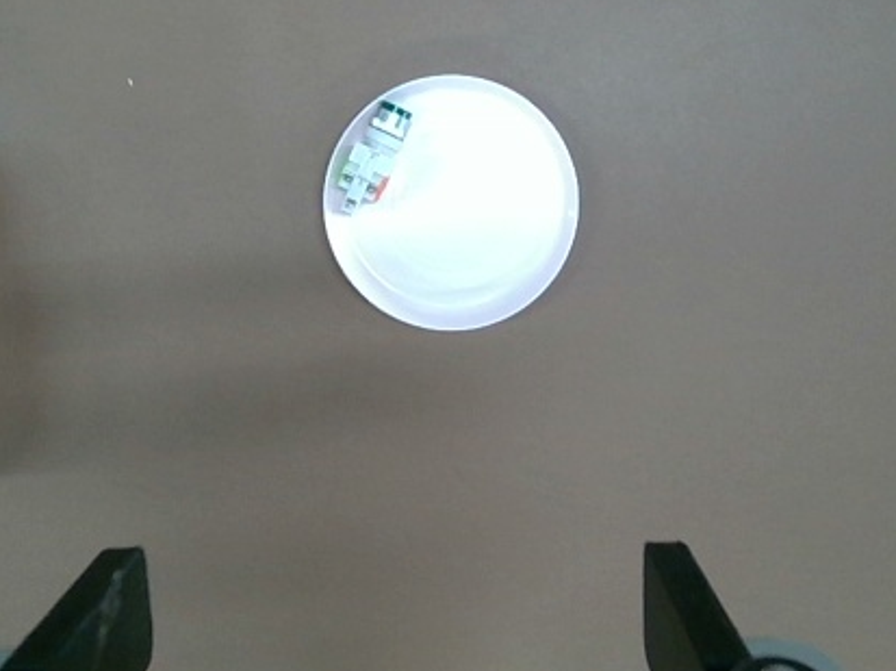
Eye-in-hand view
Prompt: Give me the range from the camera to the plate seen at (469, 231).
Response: About 621 mm

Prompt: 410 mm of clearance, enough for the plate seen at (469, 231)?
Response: Yes

